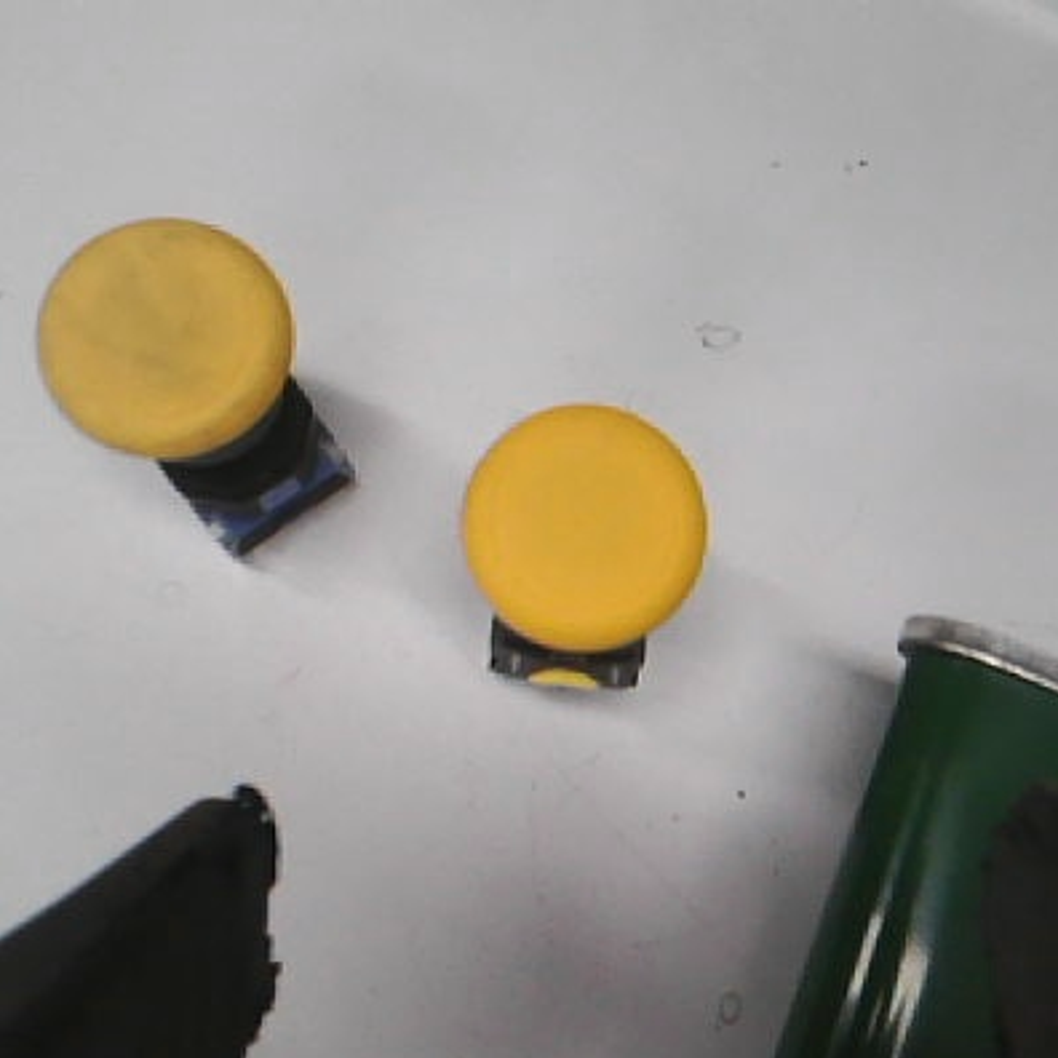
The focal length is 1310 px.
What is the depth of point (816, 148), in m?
0.299
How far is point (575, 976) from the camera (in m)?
0.259
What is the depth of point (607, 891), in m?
0.263
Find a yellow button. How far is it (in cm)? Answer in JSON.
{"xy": [166, 327], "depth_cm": 20.0}
